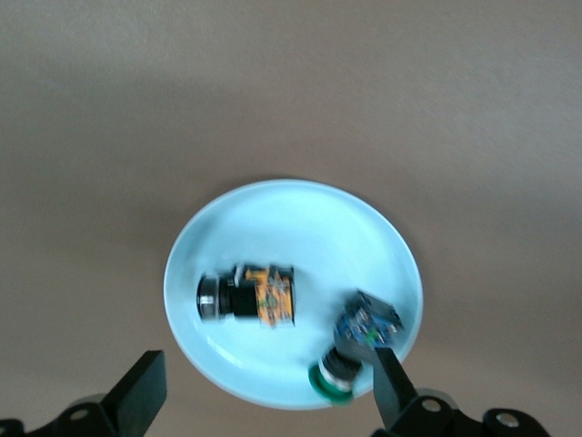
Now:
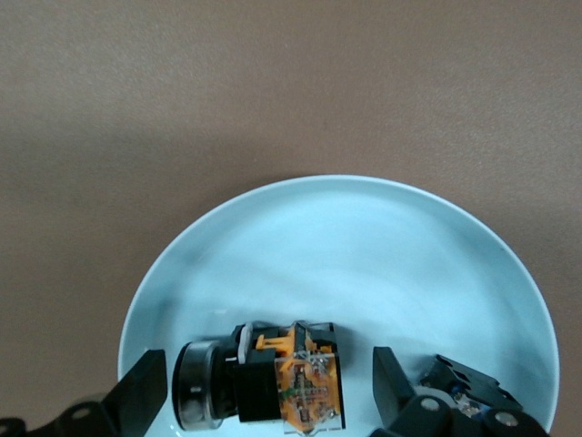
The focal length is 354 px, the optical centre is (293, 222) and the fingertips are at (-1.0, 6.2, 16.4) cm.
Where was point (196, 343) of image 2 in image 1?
[210, 273]
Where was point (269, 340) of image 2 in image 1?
[253, 273]
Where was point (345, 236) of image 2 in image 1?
[302, 215]
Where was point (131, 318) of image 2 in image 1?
[172, 255]
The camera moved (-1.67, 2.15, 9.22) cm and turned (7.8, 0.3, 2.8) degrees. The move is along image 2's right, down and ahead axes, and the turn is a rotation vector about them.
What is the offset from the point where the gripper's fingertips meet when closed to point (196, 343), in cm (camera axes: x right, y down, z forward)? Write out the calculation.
Match in image 1: (210, 273)
Lens distortion: small
Corrected for the turn = (210, 273) rotated by (-7.8, -0.3, -2.8) degrees = (209, 328)
Disparity in y = 328 - 343 = -15 px
Pixels from centre = 328 - 222 = 106 px
Depth = (focal length * move down - pixels from centre * move ahead) / disparity = (354 * 2.15 - 106 * 9.22) / (-15) = (761.1 - 977.32) / (-15) = -216.22 / (-15) = 14.4 cm
Right of the camera = (x - centre x) * depth / focal length = (196 - 293) * 14.4 / 354 = -3.9 cm
Down from the camera = (y - centre y) * depth / focal length = (343 - 222) * 14.4 / 354 = 4.9 cm
Offset = (right, down, depth) - fingertips = (-3.9, 4.9, 14.4) - (-1.0, 6.2, 16.4) = (-2.9, -1.3, -2.0) cm
Would the fingertips close on that exact spot? maybe
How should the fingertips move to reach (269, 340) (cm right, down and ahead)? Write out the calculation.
Match in image 1: (253, 273)
Lens distortion: small
Corrected for the turn = (253, 273) rotated by (-7.8, -0.3, -2.8) degrees = (254, 326)
Disparity in x = 254 - 269 = -15 px
Pixels from centre = 254 - 293 = -39 px
Depth = (focal length * move right - pixels from centre * move ahead) / disparity = (354 * (-1.67) - (-39) * 9.22) / (-15) = (-591.18 - (-359.58)) / (-15) = -231.6 / (-15) = 15.4 cm
Right of the camera = (x - centre x) * depth / focal length = (269 - 293) * 15.4 / 354 = -1.0 cm
Down from the camera = (y - centre y) * depth / focal length = (340 - 222) * 15.4 / 354 = 5.1 cm
Offset = (right, down, depth) - fingertips = (-1.0, 5.1, 15.4) - (-1.0, 6.2, 16.4) = (0.0, -1.1, -1.0) cm
Would the fingertips close on that exact spot? maybe
